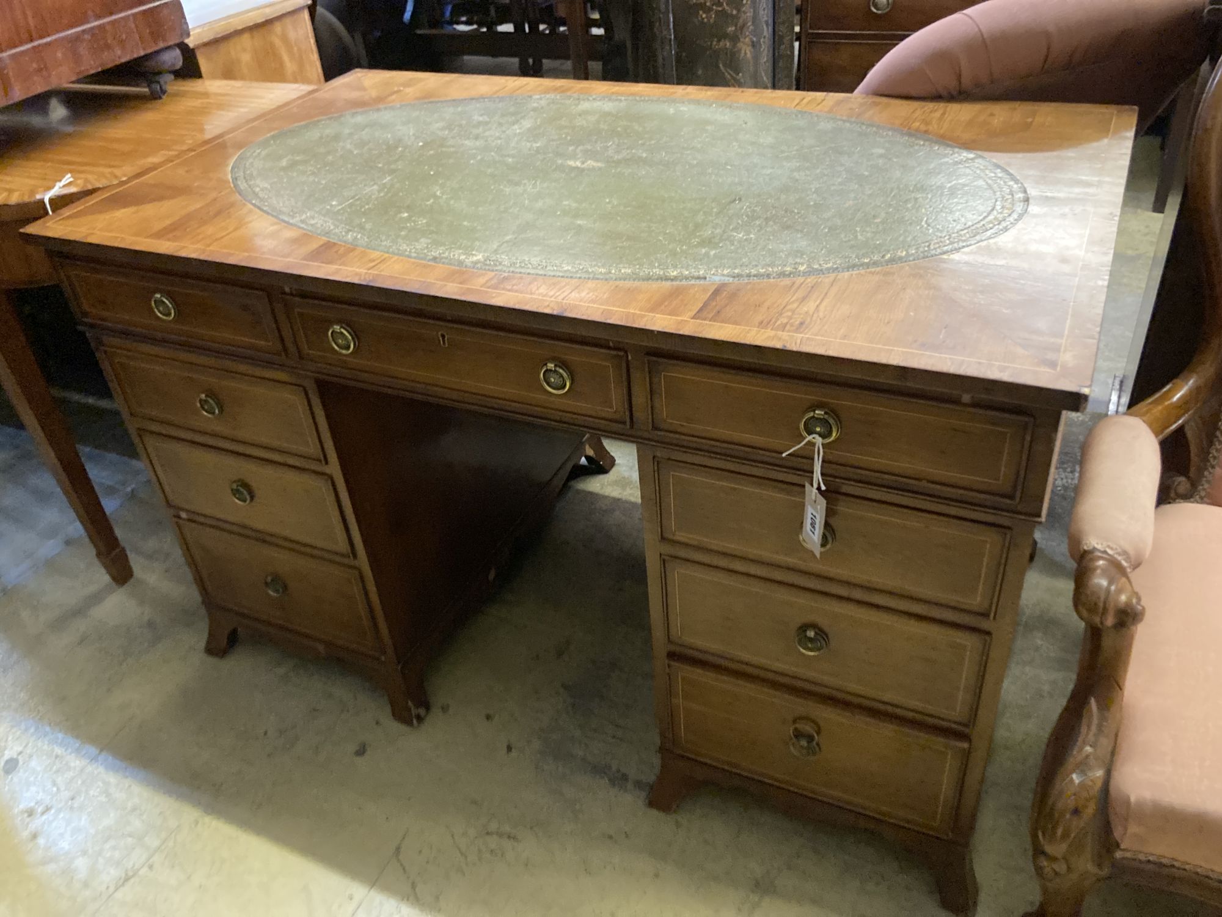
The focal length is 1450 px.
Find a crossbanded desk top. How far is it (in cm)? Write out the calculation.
Pixel: (837, 319)
Endpoints: (41, 225), (1111, 259)
Size in the image = √((1111 − 41)² + (259 − 225)²) = 1071 px
Real size ≈ 112.7 cm
Distance from the camera = focal length × real size ÷ size in the image = 1450 × 112.7 ÷ 1071 = 152.6 cm
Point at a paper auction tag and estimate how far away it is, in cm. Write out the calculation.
Pixel: (812, 500)
Endpoints: (812, 434), (816, 556)
Size in the image = √((816 − 812)² + (556 − 434)²) = 122 px
Real size ≈ 12.8 cm
Distance from the camera = focal length × real size ÷ size in the image = 1450 × 12.8 ÷ 122 = 152.1 cm
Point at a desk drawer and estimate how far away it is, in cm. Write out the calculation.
Pixel: (859, 419)
Endpoints: (650, 394), (1024, 460)
Size in the image = √((1024 − 650)² + (460 − 394)²) = 380 px
Real size ≈ 37.9 cm
Distance from the camera = focal length × real size ÷ size in the image = 1450 × 37.9 ÷ 380 = 144.6 cm
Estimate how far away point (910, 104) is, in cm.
192.7
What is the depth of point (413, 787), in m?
2.019
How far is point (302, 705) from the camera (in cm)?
218.2
